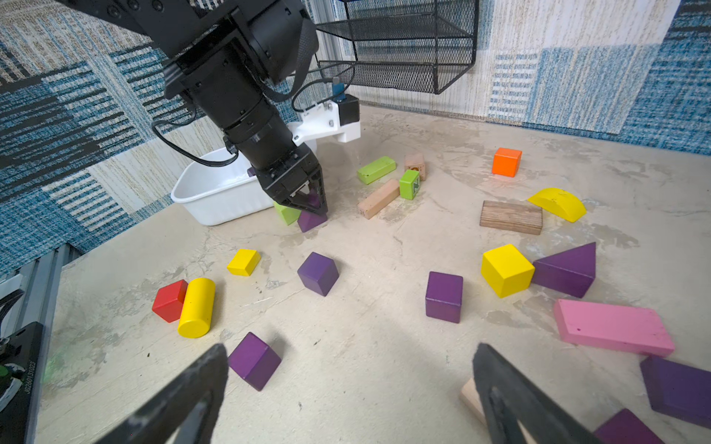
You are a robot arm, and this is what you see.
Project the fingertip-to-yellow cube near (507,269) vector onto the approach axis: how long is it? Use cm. about 12.0 centimeters
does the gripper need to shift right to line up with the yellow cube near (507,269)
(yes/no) yes
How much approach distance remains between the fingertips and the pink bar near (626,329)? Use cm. about 7.1 centimeters
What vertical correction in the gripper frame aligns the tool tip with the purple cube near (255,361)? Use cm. down: 10.9 centimeters
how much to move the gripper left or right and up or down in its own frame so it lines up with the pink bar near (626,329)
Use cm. right: 20.3 centimeters; down: 6.3 centimeters
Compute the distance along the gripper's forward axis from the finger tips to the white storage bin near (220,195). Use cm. about 29.2 centimeters
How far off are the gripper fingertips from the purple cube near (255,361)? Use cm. about 15.8 centimeters
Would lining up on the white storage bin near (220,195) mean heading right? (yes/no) no
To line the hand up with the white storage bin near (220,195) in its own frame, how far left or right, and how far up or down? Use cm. left: 20.2 centimeters; down: 5.0 centimeters
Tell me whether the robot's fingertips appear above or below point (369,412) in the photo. above
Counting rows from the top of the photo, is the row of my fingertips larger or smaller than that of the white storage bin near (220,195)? larger
